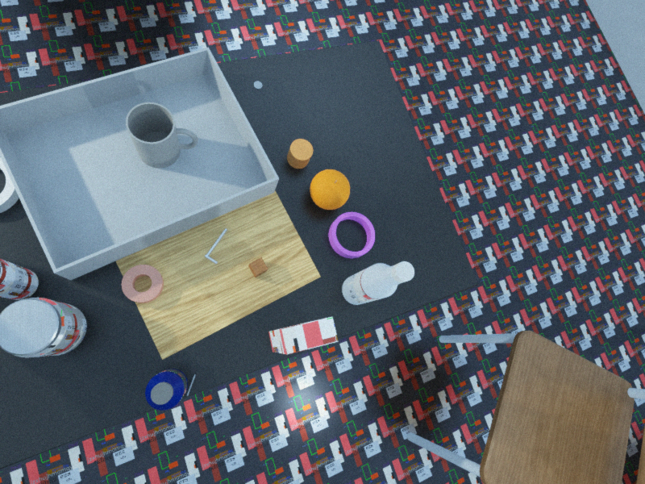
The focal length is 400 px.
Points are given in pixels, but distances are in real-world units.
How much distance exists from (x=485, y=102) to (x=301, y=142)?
146.0 centimetres

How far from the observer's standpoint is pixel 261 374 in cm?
138.5

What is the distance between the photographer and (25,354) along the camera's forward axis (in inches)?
21.72

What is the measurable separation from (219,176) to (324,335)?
1.302 ft

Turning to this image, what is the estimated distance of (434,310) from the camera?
160.2 cm

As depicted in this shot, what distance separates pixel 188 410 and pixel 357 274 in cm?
89.9

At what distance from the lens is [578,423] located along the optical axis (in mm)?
1123

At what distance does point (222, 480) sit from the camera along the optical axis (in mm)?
1280

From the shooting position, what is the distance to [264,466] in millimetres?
1319

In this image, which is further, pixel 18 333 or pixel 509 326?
pixel 509 326

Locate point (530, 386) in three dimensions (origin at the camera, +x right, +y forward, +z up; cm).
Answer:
(58.2, 111.5, -40.4)

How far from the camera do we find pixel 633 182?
80.33 inches

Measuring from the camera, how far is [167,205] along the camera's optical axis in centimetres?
76.4

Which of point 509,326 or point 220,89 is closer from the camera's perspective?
point 220,89

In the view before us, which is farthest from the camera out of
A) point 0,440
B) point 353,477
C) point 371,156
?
point 353,477

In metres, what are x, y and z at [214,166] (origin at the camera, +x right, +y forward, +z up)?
(-0.217, 0.805, 0.152)

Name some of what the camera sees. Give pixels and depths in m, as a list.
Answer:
- box (303, 336): 0.599 m
- hex key (214, 247): 0.764 m
- cylinder (299, 153): 0.814 m

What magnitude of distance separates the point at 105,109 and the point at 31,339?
453mm
